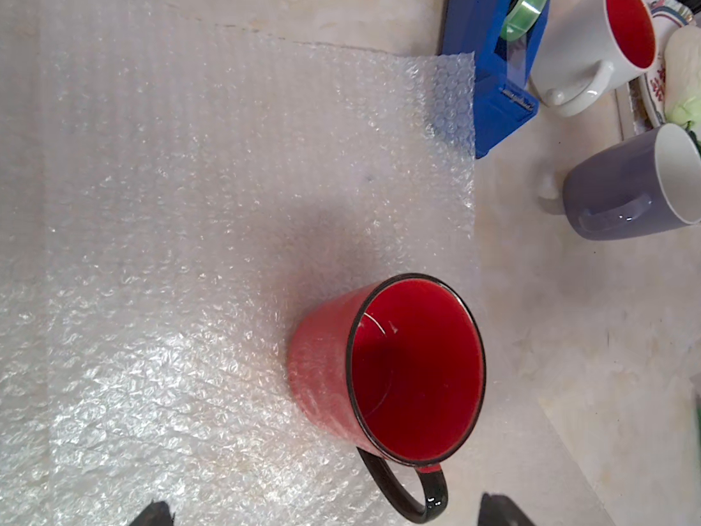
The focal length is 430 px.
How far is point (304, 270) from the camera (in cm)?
28.5
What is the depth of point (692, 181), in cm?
38.5
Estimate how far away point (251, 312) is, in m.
0.264
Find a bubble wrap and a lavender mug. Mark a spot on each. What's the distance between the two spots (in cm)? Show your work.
Bubble wrap: pixel (43, 193), depth ≈ 21.8 cm
Lavender mug: pixel (634, 191), depth ≈ 36.4 cm
Offset across the image ≈ 41.0 cm
Depth offset = 36.4 - 21.8 = 14.6 cm
Distance = sqrt(offset across the image^2 + depth offset^2) = sqrt(41.0^2 + 14.6^2) = 43.5 cm
